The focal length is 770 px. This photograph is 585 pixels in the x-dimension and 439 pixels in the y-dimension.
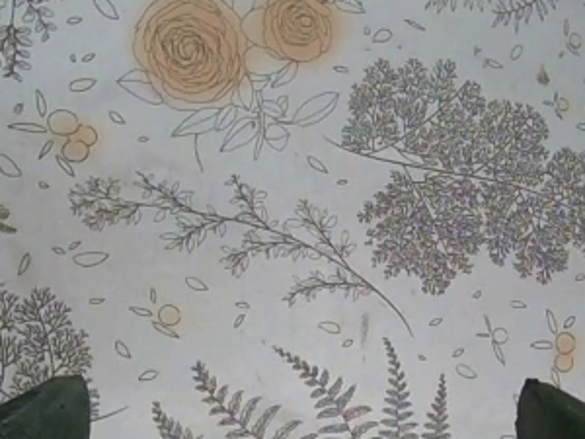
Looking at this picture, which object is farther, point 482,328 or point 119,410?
point 482,328

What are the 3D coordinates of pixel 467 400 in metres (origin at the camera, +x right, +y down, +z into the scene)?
(0.068, 0.071, 0.292)

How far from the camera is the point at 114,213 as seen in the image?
259mm

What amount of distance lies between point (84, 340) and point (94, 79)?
0.087 metres

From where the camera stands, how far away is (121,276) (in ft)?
0.844

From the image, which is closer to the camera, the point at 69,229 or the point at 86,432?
the point at 86,432

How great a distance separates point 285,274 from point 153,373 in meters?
0.058

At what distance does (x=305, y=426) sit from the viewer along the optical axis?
27.1 centimetres

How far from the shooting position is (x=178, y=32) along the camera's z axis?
27.3cm

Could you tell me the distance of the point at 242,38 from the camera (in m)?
0.280

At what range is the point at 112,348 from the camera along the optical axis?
253mm

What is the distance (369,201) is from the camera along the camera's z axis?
0.289m

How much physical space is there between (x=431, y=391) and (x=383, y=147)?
95mm

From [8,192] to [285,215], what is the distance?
93 mm

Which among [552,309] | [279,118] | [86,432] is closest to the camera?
[86,432]

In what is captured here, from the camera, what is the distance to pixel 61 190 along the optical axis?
0.254m

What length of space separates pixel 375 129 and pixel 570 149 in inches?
3.49

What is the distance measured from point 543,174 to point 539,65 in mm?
45

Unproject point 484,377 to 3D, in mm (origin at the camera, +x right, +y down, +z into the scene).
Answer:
(76, 62, 296)

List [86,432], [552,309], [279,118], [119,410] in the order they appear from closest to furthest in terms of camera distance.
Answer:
[86,432] < [119,410] < [279,118] < [552,309]

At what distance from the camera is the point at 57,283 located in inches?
9.87

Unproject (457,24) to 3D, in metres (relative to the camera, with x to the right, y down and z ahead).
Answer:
(0.065, -0.076, 0.309)

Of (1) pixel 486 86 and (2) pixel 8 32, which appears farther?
(1) pixel 486 86
